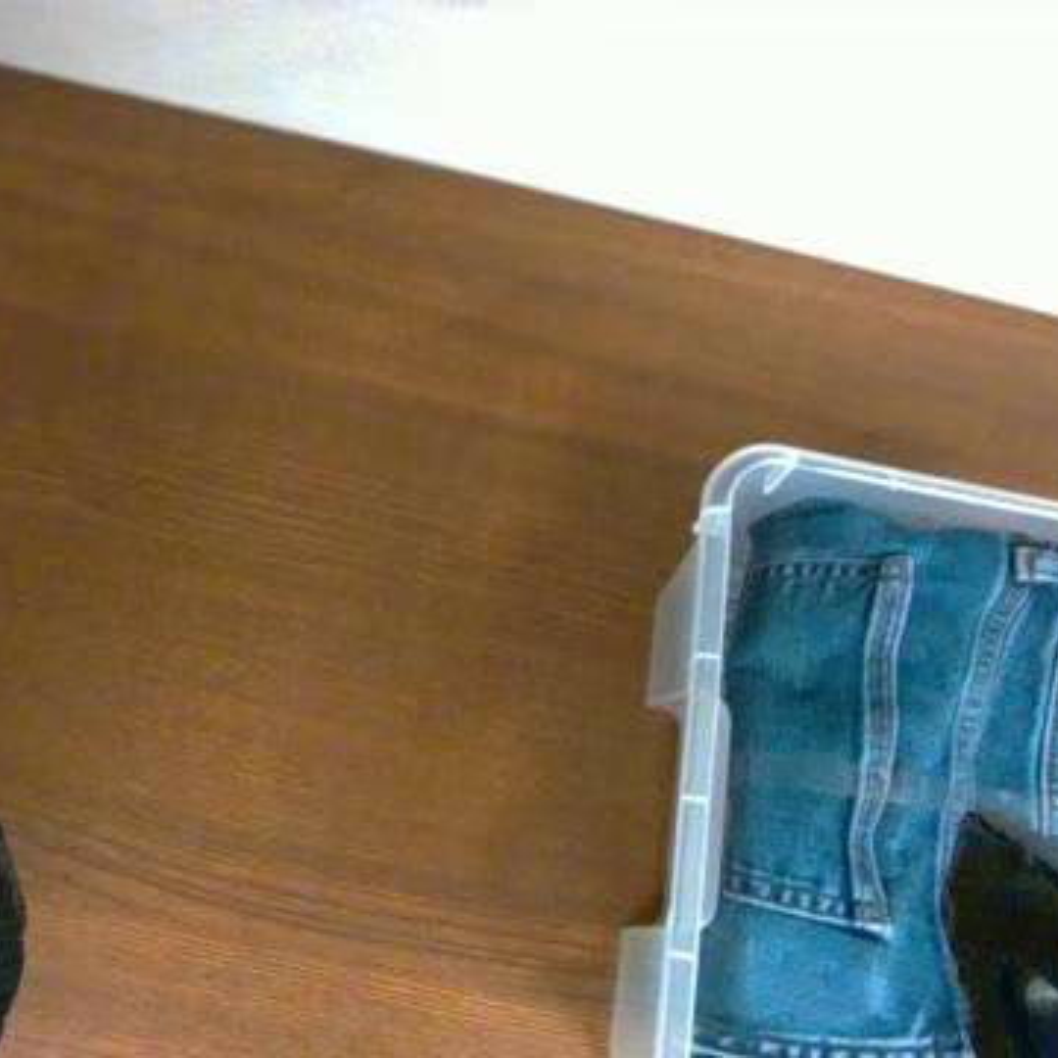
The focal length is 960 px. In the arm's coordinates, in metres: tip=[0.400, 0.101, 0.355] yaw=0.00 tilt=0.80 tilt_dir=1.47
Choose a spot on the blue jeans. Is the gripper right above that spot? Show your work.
Blue jeans: pixel (953, 659)
Where the gripper would land: (403, 864)
Error right in the image ≈ 0.210 m
Error up in the image ≈ 0.079 m
Image right, in the arm's axes = (cos(yaw), sin(yaw)) = (cos(0.00), sin(0.00)) = (1.000, 0.000)
Image up, in the arm's axes = (-sin(yaw), cos(yaw)) = (0.000, 1.000)
Move = error right * image right + error up * image up = 0.210 * (1.000, 0.000) + 0.079 * (0.000, 1.000) = (0.210, 0.079) m
New position = tip + move = (0.400, 0.101) + (0.210, 0.079) = (0.610, 0.180) m
Distance to move = sqrt(0.210^2 + 0.079^2) = 0.224 m
Lined up (within 0.02 m)? 0.224 >= 0.02, so no
